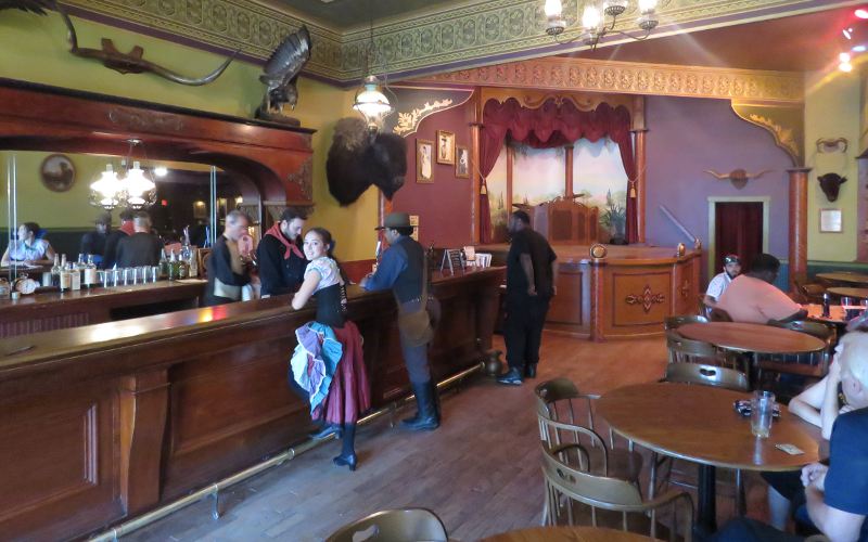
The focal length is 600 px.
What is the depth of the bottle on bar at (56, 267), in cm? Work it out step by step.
Opposite edges: (58, 254), (55, 287)
Actual span ~ 26.8 cm
Span in the image = sqrt((58 - 55)**2 + (287 - 254)**2) = 33 px
Distance from the camera = focal length * actual span / span in the image = 600 * 26.8 / 33 = 487.3 cm
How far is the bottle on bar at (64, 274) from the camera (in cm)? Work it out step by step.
Opposite edges: (62, 255), (63, 292)
Actual span ~ 29.5 cm
Span in the image = sqrt((63 - 62)**2 + (292 - 255)**2) = 37 px
Distance from the camera = focal length * actual span / span in the image = 600 * 29.5 / 37 = 478.4 cm
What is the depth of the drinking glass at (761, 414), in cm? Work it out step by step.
Opposite edges: (763, 390), (763, 438)
Actual span ~ 18.8 cm
Span in the image = 438 - 390 = 48 px
Distance from the camera = focal length * actual span / span in the image = 600 * 18.8 / 48 = 235.0 cm
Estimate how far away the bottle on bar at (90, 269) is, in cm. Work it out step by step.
Opposite edges: (90, 254), (90, 287)
Actual span ~ 28.1 cm
Span in the image = 287 - 254 = 33 px
Distance from the camera = focal length * actual span / span in the image = 600 * 28.1 / 33 = 510.9 cm
